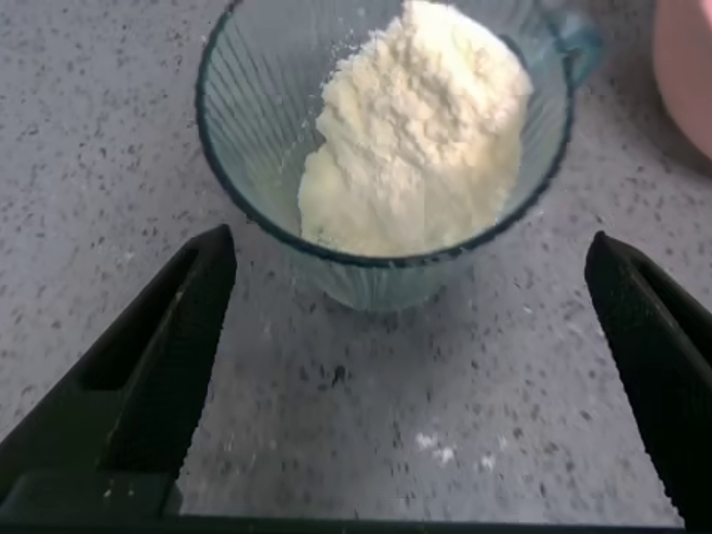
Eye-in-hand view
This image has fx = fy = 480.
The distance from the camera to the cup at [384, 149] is 12.9 cm.
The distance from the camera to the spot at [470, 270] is 20.3 cm.
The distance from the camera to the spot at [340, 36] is 13.2 cm.
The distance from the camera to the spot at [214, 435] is 19.1 cm.
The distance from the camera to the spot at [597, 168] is 21.1 cm.
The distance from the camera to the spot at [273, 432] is 19.0 cm.
